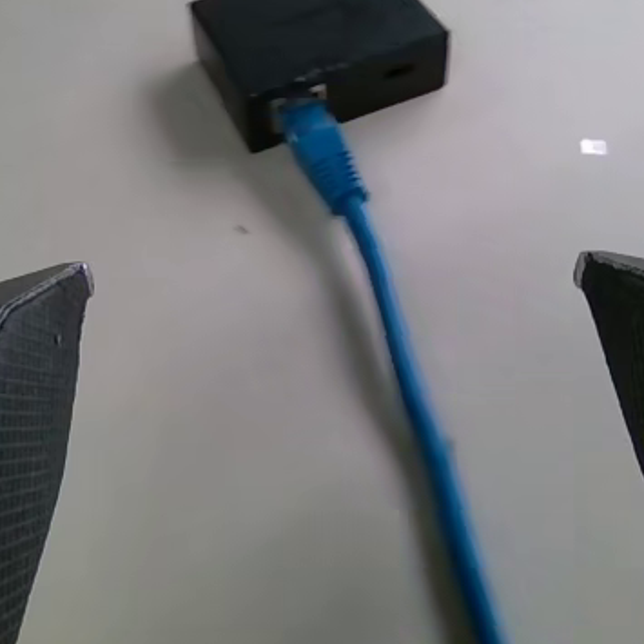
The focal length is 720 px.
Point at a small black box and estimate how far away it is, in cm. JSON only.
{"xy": [338, 26], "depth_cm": 18.5}
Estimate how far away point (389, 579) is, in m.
0.12
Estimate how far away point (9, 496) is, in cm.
7.0
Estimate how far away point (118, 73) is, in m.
0.20
